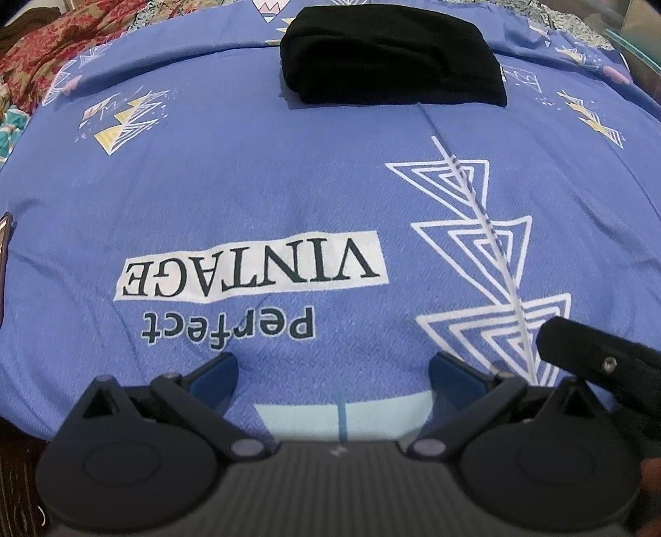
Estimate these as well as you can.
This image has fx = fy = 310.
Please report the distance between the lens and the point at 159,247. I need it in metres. 0.175 metres
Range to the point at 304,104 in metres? 0.259 metres
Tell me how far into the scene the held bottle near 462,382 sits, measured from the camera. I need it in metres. can't see any held bottle
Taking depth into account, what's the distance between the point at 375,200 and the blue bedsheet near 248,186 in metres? 0.087 metres
